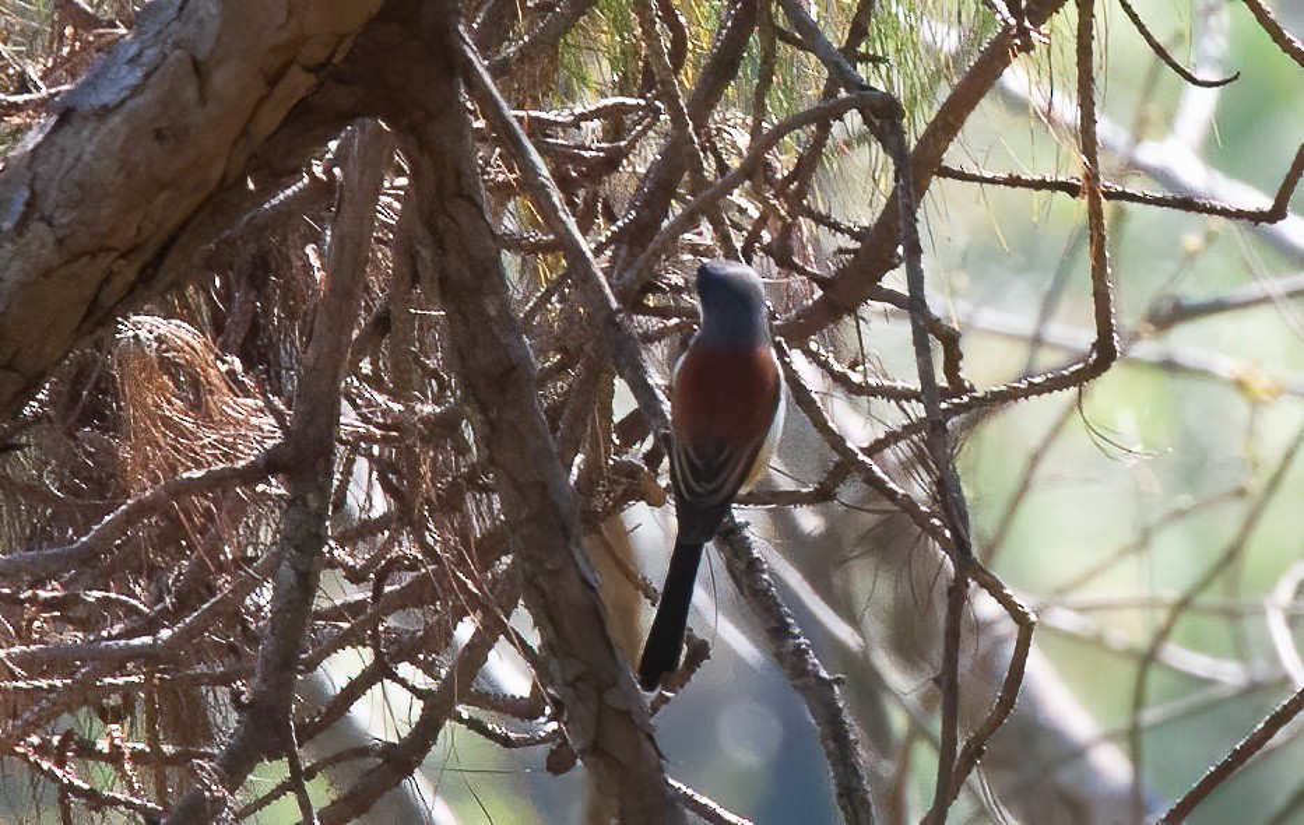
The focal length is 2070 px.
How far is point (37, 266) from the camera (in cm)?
72.5
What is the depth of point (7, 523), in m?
1.227
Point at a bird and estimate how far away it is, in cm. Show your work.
Pixel: (714, 436)
Endpoints: (656, 688), (748, 269)
Apparent size = √((748 - 656)² + (688 - 269)²) = 429 px
Physical size ≈ 21.0 cm
Depth = focal length · physical size / apparent size = 2070 · 21.0 / 429 = 101.3 cm
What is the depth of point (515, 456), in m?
0.797
